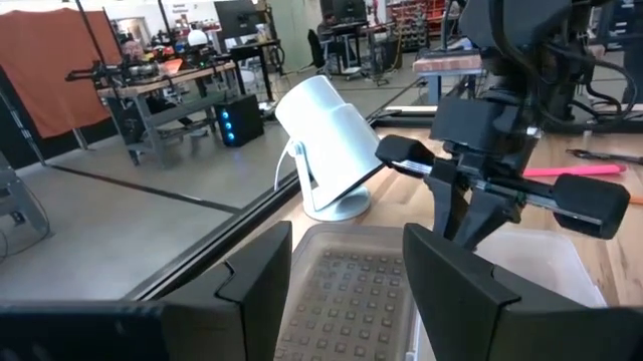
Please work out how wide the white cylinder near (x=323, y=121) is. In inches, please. 3.3 inches
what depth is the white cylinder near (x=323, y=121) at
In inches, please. 16.2 inches
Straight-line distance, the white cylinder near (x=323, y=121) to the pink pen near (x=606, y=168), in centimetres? 41.4 centimetres
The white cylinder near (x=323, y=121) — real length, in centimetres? 14.7 centimetres
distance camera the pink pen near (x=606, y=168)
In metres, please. 0.462 metres
